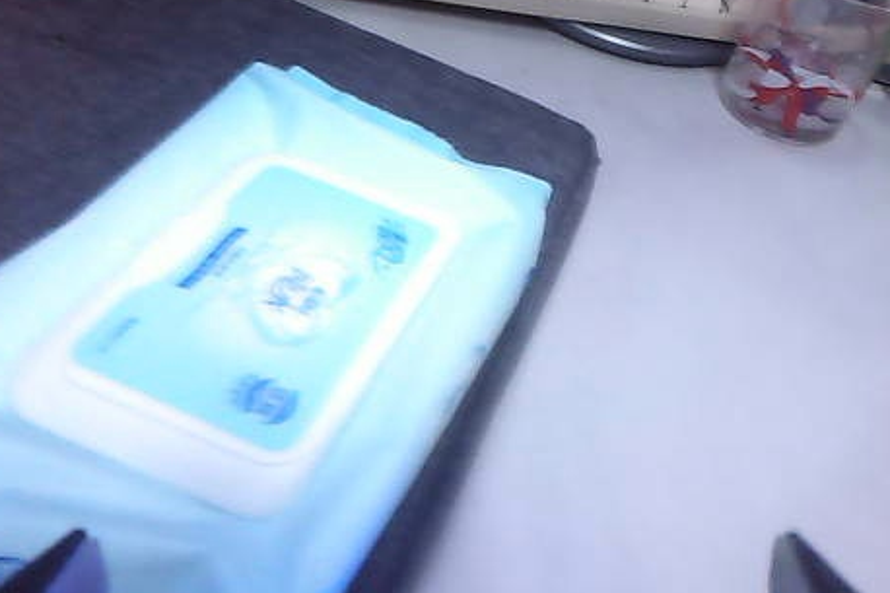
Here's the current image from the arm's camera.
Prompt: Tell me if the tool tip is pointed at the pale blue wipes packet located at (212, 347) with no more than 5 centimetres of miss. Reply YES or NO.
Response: NO

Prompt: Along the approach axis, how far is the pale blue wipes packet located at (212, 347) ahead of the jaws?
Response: 10.5 centimetres

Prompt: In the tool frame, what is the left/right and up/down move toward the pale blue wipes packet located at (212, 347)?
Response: left by 6.6 centimetres, down by 5.9 centimetres

